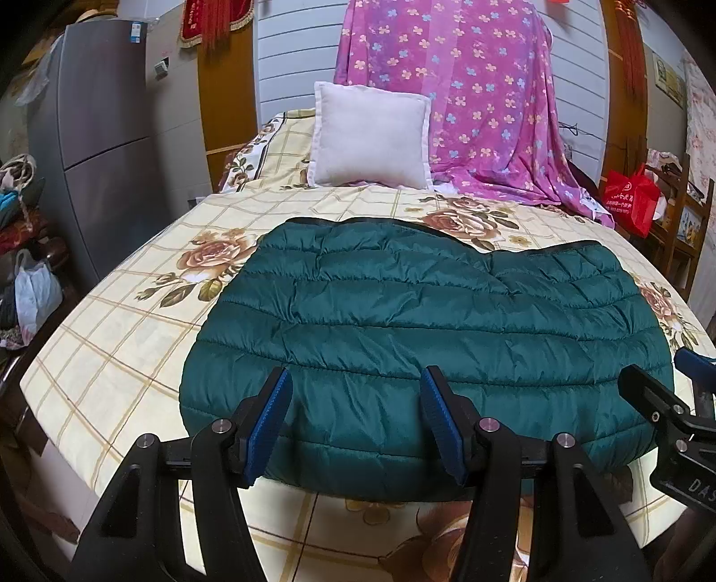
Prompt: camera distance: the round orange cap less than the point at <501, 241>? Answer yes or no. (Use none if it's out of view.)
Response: none

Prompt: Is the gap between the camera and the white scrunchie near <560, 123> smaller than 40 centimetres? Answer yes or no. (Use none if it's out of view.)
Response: none

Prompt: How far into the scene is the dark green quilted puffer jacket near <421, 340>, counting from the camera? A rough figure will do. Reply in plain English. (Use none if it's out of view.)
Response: Looks like 16 centimetres.

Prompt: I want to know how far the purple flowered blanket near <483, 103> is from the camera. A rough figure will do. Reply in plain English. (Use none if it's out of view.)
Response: 79 centimetres from the camera.

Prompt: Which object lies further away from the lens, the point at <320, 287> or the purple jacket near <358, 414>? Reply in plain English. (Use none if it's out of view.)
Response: none

